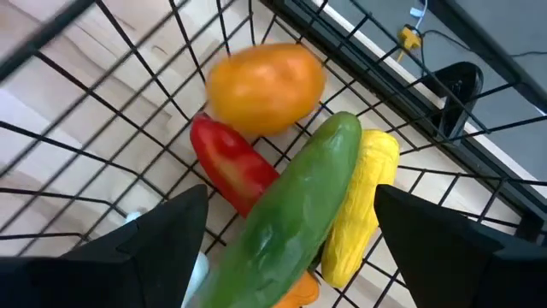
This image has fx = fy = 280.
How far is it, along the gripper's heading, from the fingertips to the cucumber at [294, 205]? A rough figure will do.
Around 4 cm forward.

